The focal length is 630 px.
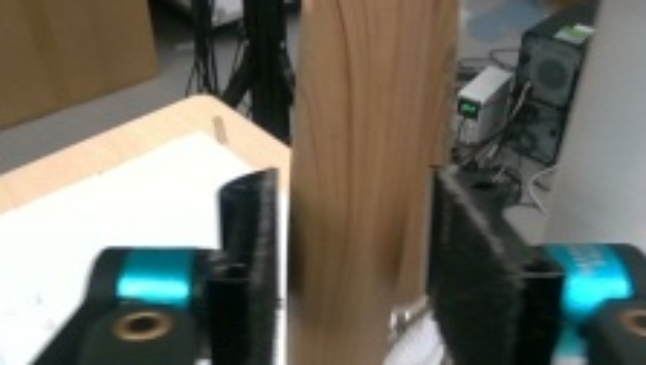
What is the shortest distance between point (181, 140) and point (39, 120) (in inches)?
56.63

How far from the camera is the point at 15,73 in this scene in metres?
1.883

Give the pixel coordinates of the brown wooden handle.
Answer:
[369, 143]

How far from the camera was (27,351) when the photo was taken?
0.505 m

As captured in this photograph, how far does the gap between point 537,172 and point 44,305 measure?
1478 mm

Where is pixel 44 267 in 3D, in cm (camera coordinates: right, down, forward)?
(-26.4, 8.1, 58.2)

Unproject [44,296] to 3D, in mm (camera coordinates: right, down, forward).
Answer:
(-252, 104, 553)

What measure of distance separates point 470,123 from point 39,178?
132.6 centimetres

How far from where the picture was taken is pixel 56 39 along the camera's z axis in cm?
191.1

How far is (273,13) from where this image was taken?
5.039ft

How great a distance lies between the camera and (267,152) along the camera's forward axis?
0.744 m

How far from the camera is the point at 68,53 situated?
195.6 cm

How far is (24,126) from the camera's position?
1940 millimetres

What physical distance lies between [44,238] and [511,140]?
146.9 centimetres

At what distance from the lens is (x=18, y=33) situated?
72.08 inches
